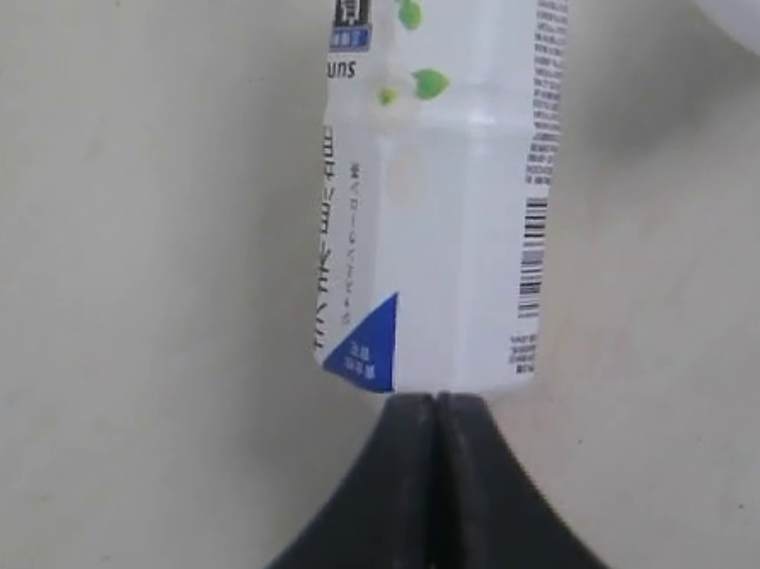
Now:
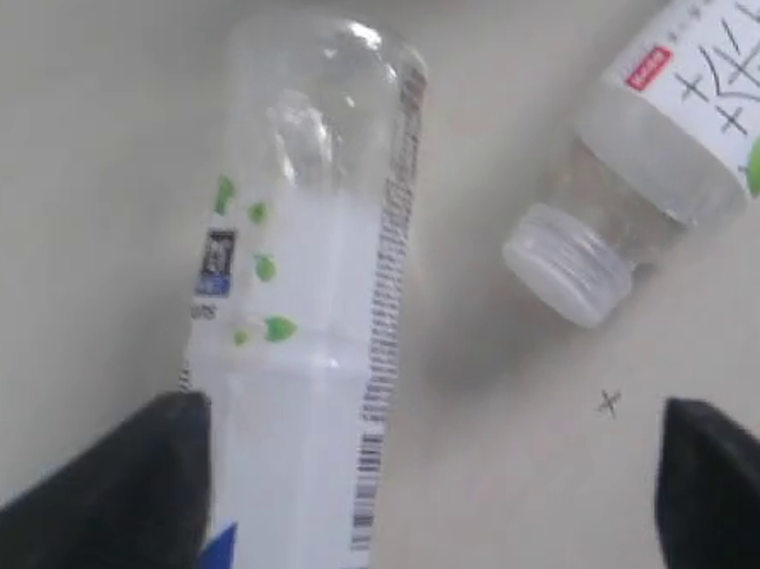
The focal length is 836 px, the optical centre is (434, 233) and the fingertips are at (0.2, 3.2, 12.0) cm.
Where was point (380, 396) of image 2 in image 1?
[545, 155]
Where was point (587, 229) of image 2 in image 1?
out of view
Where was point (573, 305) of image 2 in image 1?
out of view
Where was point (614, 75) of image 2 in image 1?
out of view
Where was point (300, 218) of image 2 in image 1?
out of view
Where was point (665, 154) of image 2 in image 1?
out of view
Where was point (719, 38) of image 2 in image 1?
out of view
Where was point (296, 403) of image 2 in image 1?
[453, 166]
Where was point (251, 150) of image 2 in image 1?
out of view
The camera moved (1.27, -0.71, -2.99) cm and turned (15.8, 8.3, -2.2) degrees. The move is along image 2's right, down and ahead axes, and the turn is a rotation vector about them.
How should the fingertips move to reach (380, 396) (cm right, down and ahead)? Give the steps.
Match in image 1: (545, 155)
Lens distortion: small
With the camera's turn undone = (545, 155) rotated by (-15.8, -8.3, 2.2) degrees = (422, 390)
Parallax in x = 422 − 380 = 42 px
Pixels from centre = 422 − 434 = -12 px
Depth = (focal length × move right − pixels from centre × move ahead) ÷ parallax = (836 × 1.27 − (-12) × (-2.99)) ÷ 42 = (1061.72 − 35.88) ÷ 42 = 1025.84 ÷ 42 = 24.4 cm
Right of the camera = (x − centre x) × depth ÷ focal length = (380 − 434) × 24.4 ÷ 836 = -1.6 cm
Down from the camera = (y − centre y) × depth ÷ focal length = (396 − 233) × 24.4 ÷ 836 = 4.8 cm
Offset = (right, down, depth) − fingertips = (-1.6, 4.8, 24.4) − (0.2, 3.2, 12.0) = (-1.8, 1.6, 12.4) cm
Between the fingers? no
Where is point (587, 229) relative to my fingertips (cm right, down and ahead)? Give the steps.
Match in image 1: out of view, so can't triangulate
Depth by eye ≈ 25.9 cm
Right of the camera = (x − centre x) × depth ÷ focal length = (587 − 434) × 25.9 ÷ 836 = 4.7 cm
Down from the camera = (y − centre y) × depth ÷ focal length = (229 − 233) × 25.9 ÷ 836 = -0.1 cm
Offset = (right, down, depth) − fingertips = (4.7, -0.1, 25.9) − (0.2, 3.2, 12.0) = (4.5, -3.3, 13.9) cm
Between the fingers? no
